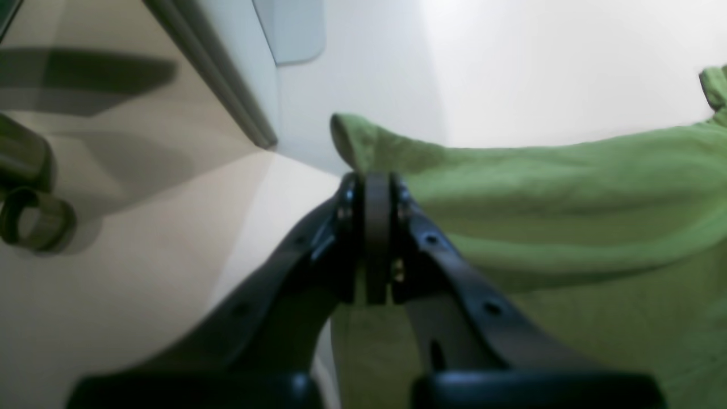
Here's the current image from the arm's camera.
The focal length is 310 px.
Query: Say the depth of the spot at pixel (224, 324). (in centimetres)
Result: 5.9 centimetres
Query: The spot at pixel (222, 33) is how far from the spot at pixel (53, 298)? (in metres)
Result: 0.307 metres
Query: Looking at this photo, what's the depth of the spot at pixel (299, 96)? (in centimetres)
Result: 33.7 centimetres
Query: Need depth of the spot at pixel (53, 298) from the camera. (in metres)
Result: 0.293 metres
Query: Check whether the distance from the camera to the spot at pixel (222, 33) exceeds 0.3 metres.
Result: no
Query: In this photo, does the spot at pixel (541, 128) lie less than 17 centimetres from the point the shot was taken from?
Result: no
